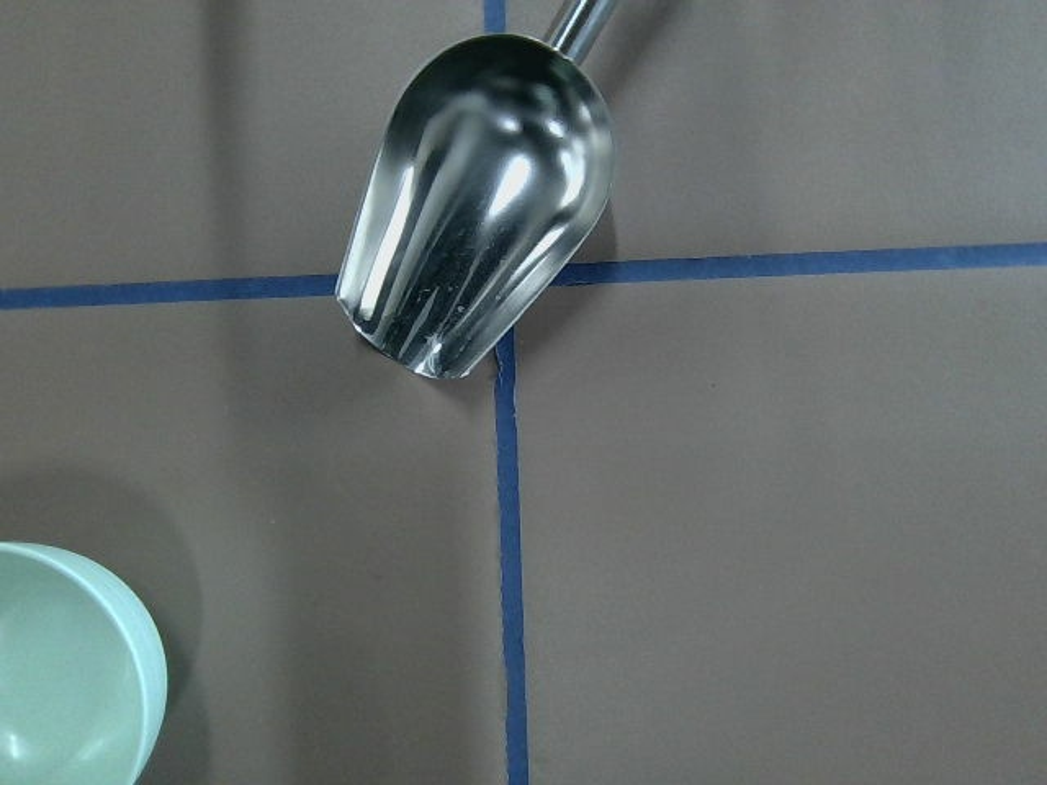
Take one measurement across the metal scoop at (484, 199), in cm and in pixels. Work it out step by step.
Real size ≈ 15.0 cm
Edge pixels: (424, 375), (539, 43)
Size in the image = √((539 - 424)² + (375 - 43)²) = 351 px
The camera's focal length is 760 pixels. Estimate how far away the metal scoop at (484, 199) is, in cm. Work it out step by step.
Distance from the camera = focal length × real size / size in the image = 760 × 15.0 / 351 = 32.5 cm
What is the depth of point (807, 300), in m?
0.344
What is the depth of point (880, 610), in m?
0.344
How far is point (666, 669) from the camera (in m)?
0.349
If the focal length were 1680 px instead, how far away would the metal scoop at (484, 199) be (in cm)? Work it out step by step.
Distance from the camera = focal length × real size / size in the image = 1680 × 15.0 / 351 = 71.8 cm
